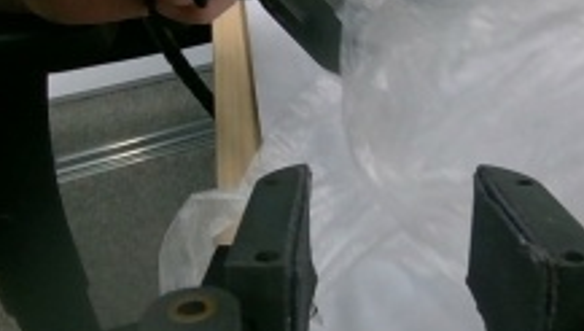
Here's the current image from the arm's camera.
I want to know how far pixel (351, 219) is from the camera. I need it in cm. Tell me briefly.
Its depth is about 22.2 cm.
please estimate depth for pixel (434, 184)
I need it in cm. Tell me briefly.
About 21.9 cm from the camera.
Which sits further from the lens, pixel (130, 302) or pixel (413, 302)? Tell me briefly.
Pixel (130, 302), it's more distant.
